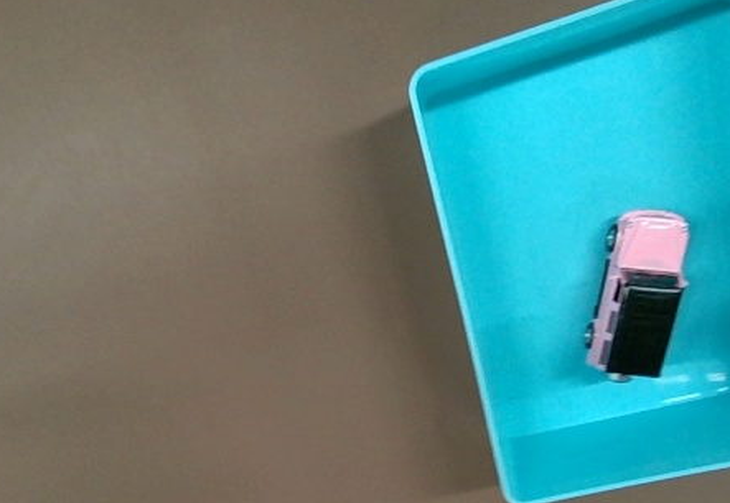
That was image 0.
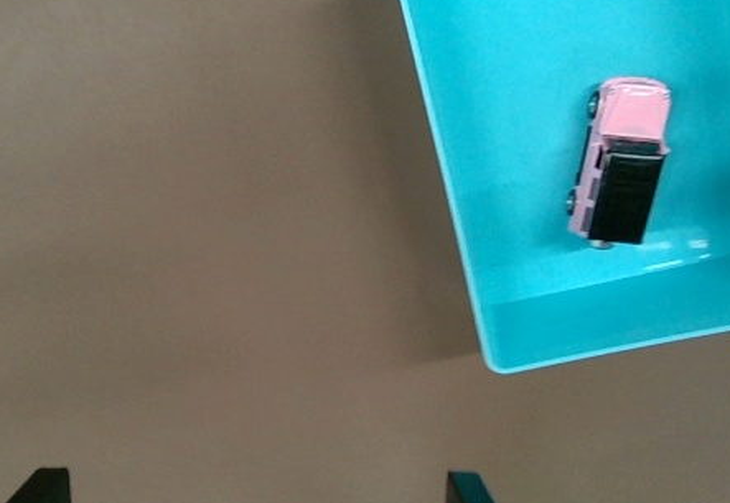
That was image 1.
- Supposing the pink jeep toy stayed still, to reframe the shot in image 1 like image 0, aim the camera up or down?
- Up.
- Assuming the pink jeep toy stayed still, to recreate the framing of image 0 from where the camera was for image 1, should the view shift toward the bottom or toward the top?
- Toward the top.
